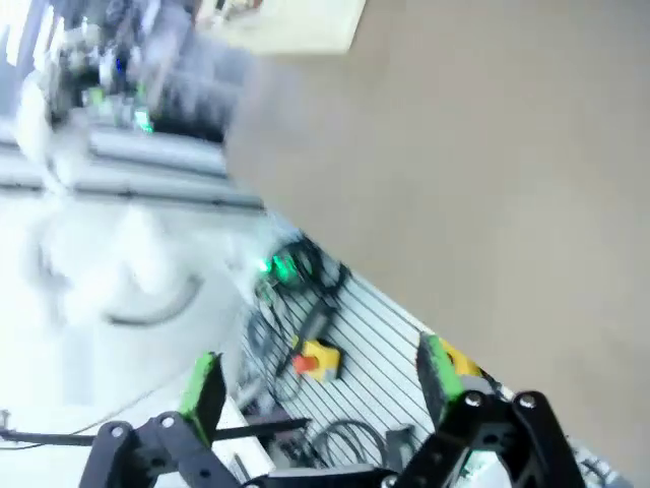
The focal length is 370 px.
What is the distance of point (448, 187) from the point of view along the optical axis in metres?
0.47

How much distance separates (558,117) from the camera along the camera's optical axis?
347mm

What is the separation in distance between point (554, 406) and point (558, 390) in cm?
1.9

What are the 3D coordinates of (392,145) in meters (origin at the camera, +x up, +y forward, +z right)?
(0.162, 0.541, 0.103)

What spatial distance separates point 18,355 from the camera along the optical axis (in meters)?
1.37

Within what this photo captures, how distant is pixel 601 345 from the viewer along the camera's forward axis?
0.30 meters

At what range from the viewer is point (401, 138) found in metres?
0.53

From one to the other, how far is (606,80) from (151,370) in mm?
2259

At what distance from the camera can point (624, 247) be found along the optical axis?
291mm

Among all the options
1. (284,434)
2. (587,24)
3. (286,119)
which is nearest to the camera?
(587,24)

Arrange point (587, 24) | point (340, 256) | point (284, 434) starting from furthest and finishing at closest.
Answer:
point (284, 434), point (340, 256), point (587, 24)

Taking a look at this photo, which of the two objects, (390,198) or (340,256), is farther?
(340,256)

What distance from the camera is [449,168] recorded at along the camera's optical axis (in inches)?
18.29

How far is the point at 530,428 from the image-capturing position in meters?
0.08

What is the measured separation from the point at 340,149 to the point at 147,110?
284.0cm

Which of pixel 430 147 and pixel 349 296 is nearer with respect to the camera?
pixel 430 147

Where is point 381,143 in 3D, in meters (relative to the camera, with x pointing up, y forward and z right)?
(0.170, 0.557, 0.088)

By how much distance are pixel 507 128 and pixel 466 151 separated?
0.213ft

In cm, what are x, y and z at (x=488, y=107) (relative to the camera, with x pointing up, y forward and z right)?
(18.7, 41.8, 21.1)

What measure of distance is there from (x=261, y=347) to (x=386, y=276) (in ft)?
1.91

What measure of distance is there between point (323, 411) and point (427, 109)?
69.4 centimetres

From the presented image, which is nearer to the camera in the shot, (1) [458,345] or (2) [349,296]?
(1) [458,345]

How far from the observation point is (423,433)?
61.0cm
